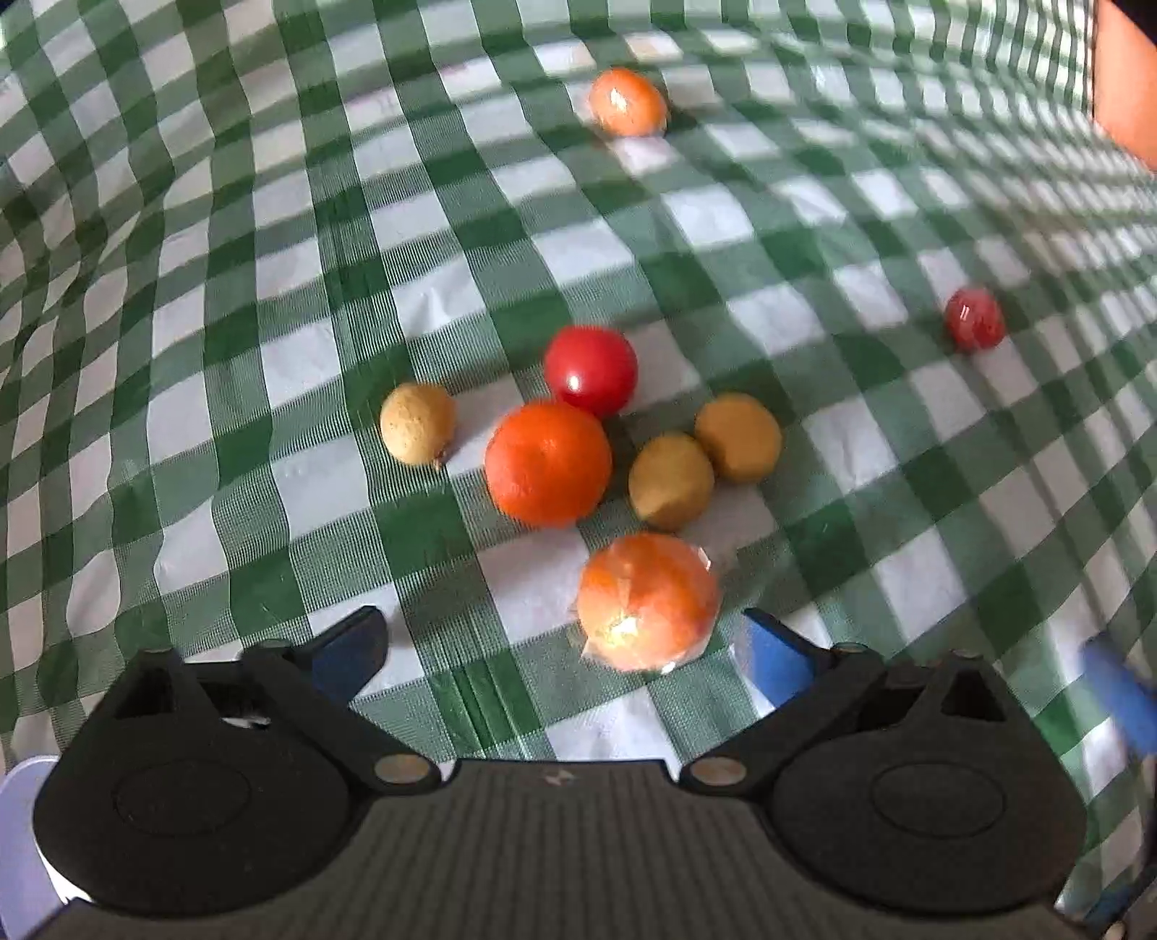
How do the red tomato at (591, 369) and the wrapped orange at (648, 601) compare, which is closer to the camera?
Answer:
wrapped orange
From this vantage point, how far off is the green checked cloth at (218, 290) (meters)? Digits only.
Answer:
0.202
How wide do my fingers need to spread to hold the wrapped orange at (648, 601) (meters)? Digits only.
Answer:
0.037
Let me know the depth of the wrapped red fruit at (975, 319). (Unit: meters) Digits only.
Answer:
0.184
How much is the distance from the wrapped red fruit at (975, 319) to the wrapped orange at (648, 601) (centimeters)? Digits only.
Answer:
20.3
